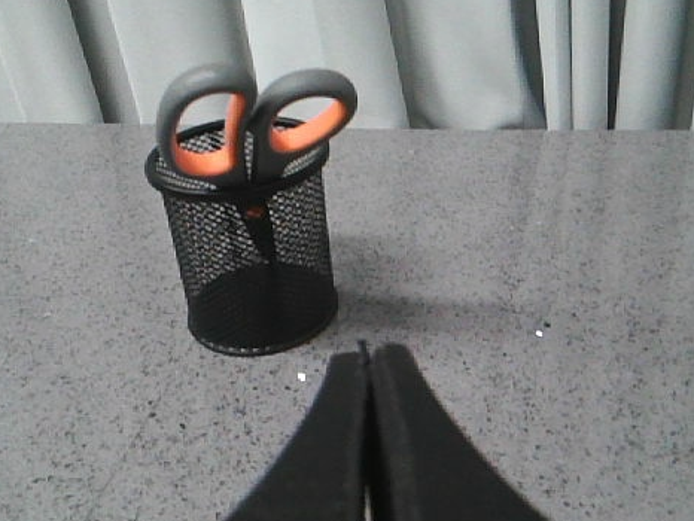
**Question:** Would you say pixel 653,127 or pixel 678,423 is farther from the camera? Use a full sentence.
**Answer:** Checking pixel 653,127 against pixel 678,423, the farther from the camera turns out to be pixel 653,127.

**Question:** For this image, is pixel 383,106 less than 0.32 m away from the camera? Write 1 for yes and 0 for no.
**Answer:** 0

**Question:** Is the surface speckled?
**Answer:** Yes, it is speckled.

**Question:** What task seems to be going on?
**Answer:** The gripper seems to be either taking scissors out of a mesh holder or has just put them in.

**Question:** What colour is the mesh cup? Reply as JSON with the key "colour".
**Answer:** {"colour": "black"}

